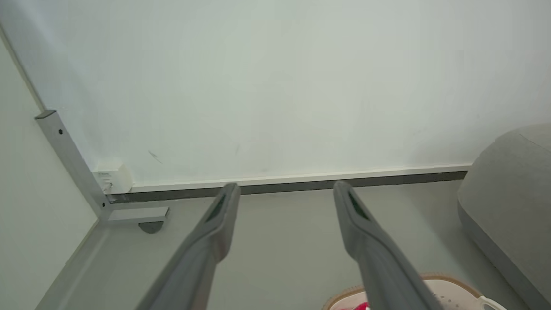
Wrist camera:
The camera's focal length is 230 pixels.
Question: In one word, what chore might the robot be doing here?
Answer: Tidying

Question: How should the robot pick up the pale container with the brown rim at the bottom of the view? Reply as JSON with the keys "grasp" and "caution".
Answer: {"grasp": "pinch the rim or the handle at its side", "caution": "lift slowly and keep it level so nothing falls out"}

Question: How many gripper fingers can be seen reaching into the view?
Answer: There are two gripper fingers in view.

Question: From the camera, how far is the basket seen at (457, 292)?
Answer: It's about 14.9 in away.

